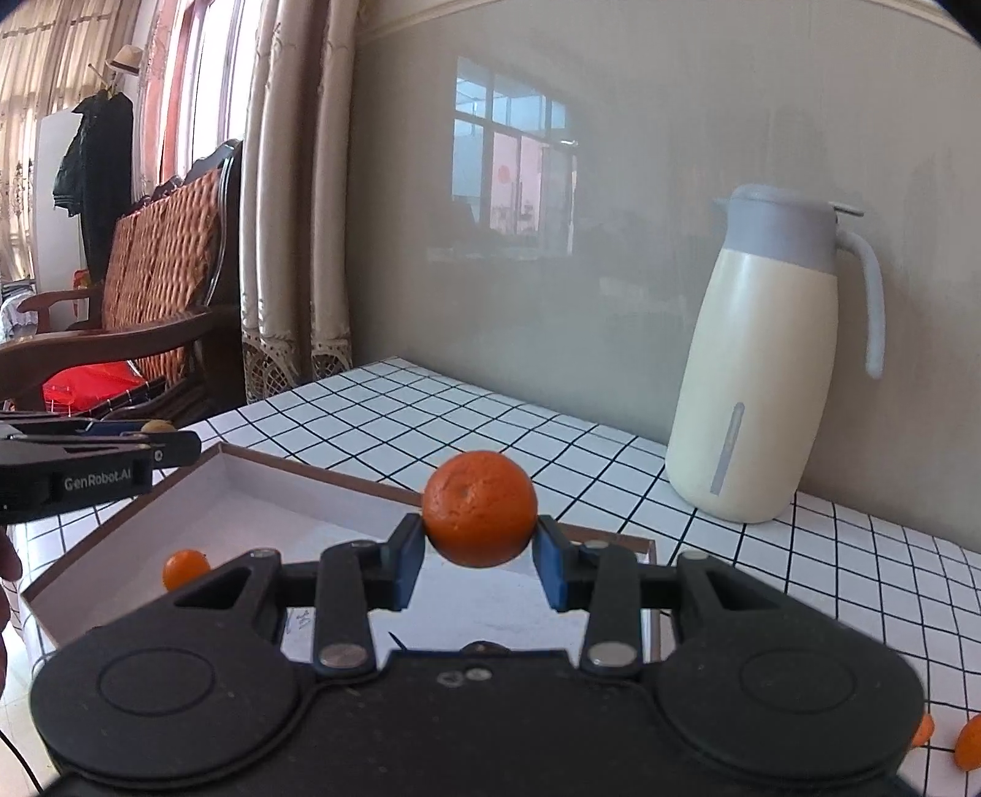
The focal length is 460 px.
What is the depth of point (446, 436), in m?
0.465
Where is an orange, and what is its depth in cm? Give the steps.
Position in the image: (478, 499)
Endpoints: (479, 451), (479, 567)
Apparent size = 567 − 451 = 116 px
Real size ≈ 3.7 cm
Distance from the camera = focal length × real size ÷ apparent size = 460 × 3.7 ÷ 116 = 14.7 cm
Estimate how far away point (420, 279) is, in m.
0.631
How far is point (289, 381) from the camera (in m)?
0.681
